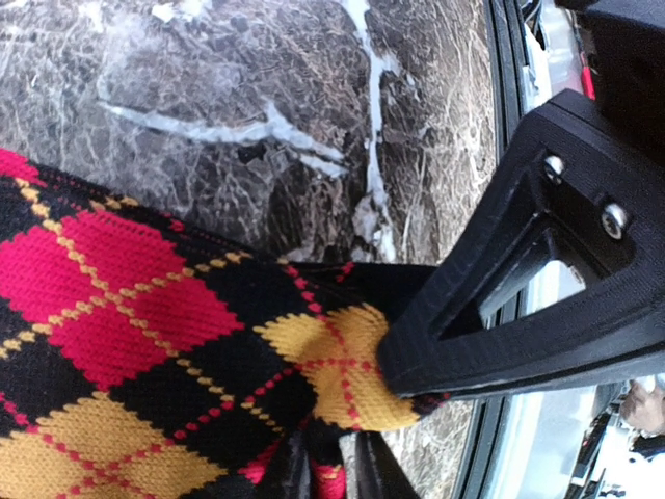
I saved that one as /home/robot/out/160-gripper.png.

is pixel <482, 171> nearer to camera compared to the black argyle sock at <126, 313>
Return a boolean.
false
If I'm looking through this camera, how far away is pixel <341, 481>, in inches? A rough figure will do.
3 inches
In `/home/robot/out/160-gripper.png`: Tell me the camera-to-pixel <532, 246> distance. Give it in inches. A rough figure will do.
3 inches
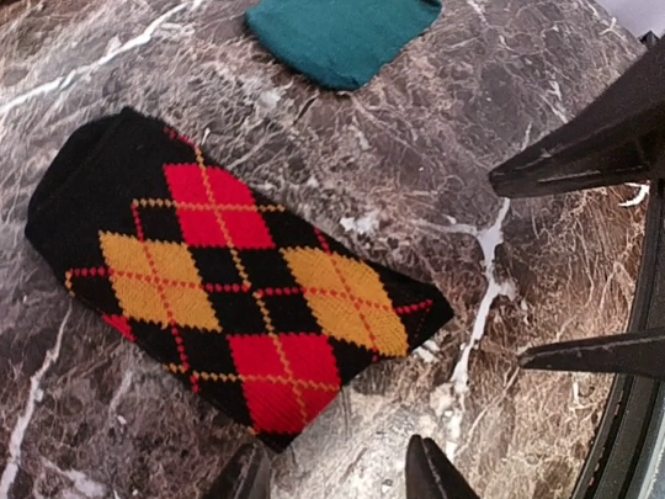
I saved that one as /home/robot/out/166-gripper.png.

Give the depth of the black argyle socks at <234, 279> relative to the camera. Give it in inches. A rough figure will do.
6 inches
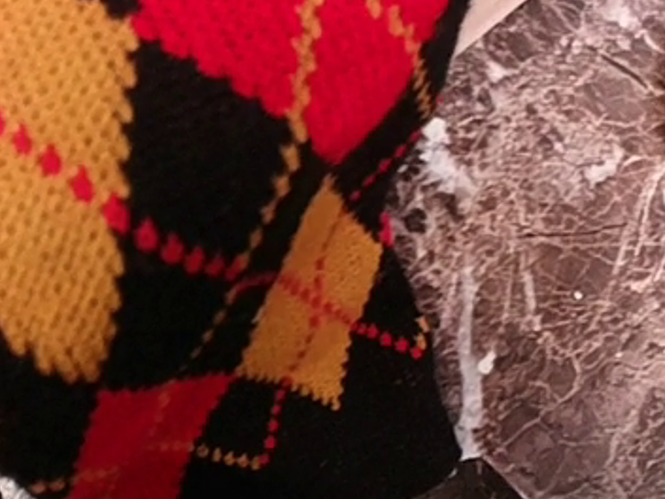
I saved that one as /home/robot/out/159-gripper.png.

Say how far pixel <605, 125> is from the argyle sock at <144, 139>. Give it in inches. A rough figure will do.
6 inches
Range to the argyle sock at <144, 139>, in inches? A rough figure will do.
2 inches
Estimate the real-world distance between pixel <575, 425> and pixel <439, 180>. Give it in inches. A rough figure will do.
3 inches
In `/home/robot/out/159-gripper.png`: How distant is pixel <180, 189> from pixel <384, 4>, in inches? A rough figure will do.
1 inch
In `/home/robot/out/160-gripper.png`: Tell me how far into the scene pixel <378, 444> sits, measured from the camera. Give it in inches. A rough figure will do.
3 inches
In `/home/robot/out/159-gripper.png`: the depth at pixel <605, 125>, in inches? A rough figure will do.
6 inches
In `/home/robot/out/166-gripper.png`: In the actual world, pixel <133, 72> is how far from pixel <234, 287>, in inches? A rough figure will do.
5 inches
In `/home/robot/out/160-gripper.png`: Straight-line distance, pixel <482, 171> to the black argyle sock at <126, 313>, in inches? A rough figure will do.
7 inches
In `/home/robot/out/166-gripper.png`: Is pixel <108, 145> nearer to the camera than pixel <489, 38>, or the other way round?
pixel <108, 145>
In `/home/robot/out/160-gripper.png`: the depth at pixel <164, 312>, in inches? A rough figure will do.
3 inches
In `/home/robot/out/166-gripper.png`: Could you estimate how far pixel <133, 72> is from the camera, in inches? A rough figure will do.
7 inches
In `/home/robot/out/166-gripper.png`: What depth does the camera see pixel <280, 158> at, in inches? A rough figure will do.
8 inches
